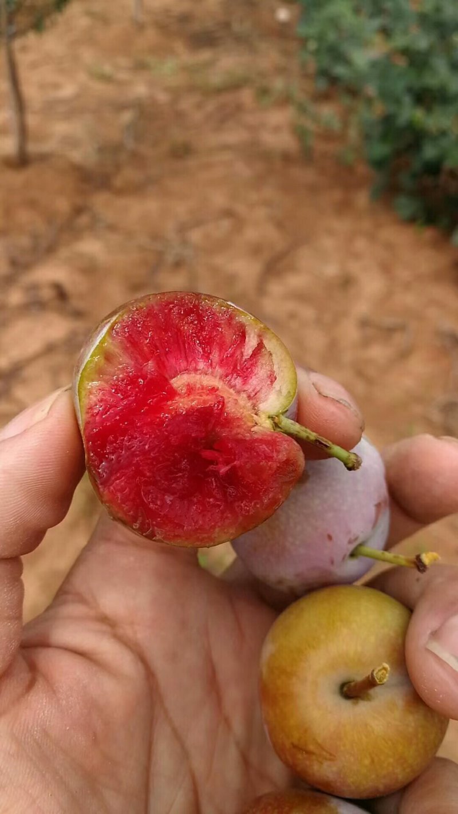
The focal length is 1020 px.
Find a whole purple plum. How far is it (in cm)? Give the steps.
Position in the image: (322, 528)
Edge pixels: (260, 580), (384, 470)
Apparent size = √((384 - 260)² + (580 - 470)²) = 166 px
Actual size ≈ 3.5 cm
Depth = focal length × actual size / apparent size = 1020 × 3.5 / 166 = 21.5 cm
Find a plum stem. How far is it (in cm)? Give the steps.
Position in the image: (316, 441)
Edge pixels: (271, 416), (360, 465)
Apparent size = √((360 - 271)² + (465 - 416)²) = 102 px
Actual size ≈ 1.9 cm
Depth = focal length × actual size / apparent size = 1020 × 1.9 / 102 = 19.0 cm
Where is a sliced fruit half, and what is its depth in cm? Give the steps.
Position in the image: (187, 417)
Edge pixels: (156, 295), (218, 541)
Apparent size = √((218 - 156)² + (541 - 295)²) = 254 px
Actual size ≈ 4.7 cm
Depth = focal length × actual size / apparent size = 1020 × 4.7 / 254 = 18.9 cm
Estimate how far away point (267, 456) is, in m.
0.18
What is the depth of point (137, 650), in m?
0.22
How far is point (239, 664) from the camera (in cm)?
23.9
